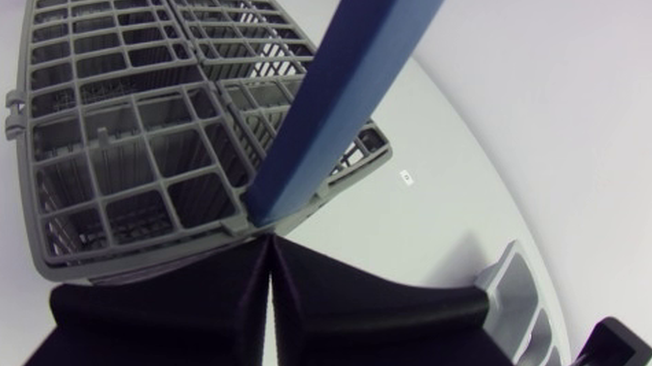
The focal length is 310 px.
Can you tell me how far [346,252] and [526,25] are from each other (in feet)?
1.560

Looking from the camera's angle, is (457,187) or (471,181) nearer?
(457,187)

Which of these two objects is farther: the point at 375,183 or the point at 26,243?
the point at 375,183

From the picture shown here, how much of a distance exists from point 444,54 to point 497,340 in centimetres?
48.3

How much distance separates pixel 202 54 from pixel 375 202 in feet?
0.740

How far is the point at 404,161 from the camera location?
36.5 centimetres

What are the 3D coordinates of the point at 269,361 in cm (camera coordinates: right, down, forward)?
(-3.2, 11.9, 18.1)

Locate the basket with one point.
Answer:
(122, 107)

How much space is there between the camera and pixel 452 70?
529mm

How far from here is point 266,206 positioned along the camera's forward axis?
3.66 inches

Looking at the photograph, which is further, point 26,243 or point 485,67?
point 485,67

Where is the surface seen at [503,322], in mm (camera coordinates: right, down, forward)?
(215, 166, 300)

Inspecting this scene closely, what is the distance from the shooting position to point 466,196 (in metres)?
0.404

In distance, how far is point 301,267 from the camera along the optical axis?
0.217ft

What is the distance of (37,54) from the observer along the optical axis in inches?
2.99

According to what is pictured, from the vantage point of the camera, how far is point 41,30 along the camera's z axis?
0.078 metres

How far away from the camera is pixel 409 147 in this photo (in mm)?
387

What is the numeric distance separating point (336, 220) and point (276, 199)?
0.601ft
